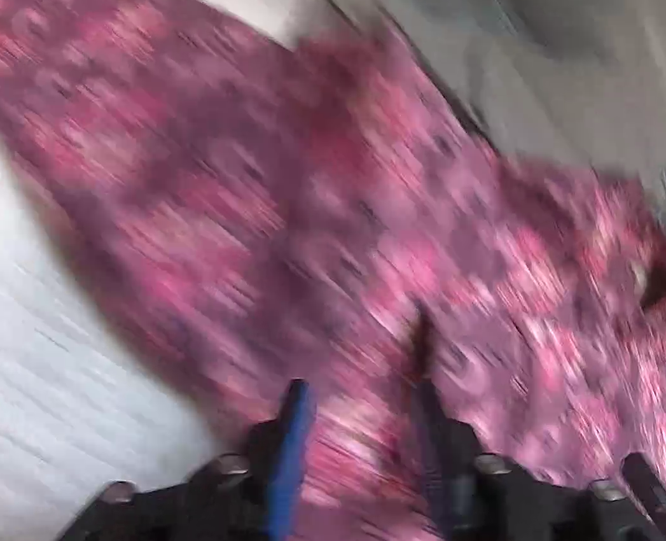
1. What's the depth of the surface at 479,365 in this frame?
170 mm
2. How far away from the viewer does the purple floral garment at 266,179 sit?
177 mm
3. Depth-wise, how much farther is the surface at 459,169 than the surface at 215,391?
51 mm
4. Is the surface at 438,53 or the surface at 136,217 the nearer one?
the surface at 136,217
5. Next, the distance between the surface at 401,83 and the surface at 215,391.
157 mm
